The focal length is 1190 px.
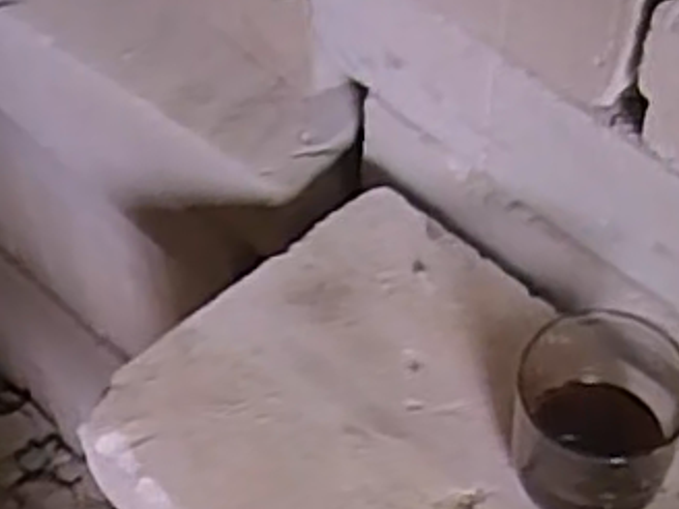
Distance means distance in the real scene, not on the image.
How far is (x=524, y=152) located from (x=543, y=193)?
0.86 inches

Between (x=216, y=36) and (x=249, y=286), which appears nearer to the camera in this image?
(x=249, y=286)

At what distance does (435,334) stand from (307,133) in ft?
0.564

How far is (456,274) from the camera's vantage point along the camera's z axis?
1.845 feet

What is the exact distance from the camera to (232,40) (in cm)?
69.8

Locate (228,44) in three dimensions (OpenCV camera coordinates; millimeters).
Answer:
(-63, -121, 699)

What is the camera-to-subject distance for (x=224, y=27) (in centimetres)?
70.0

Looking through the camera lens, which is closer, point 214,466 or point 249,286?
point 214,466

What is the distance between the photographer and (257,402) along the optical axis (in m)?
0.522

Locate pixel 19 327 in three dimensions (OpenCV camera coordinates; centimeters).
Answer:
(-37.5, 8.7, 141.8)

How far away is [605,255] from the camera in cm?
54.0

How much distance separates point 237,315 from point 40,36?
0.855 ft

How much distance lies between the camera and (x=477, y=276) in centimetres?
56.1

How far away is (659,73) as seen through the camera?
44.9 cm

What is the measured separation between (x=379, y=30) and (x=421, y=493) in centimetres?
22.6

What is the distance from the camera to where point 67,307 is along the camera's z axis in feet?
4.175

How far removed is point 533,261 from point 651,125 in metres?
0.119

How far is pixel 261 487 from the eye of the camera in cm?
49.5

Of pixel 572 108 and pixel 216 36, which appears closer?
pixel 572 108

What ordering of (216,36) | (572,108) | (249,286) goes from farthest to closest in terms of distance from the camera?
(216,36)
(249,286)
(572,108)

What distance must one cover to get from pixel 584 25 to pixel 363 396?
184 mm

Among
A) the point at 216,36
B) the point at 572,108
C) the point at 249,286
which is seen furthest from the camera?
the point at 216,36

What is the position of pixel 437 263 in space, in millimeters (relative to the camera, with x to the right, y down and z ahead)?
(47, 5, 565)
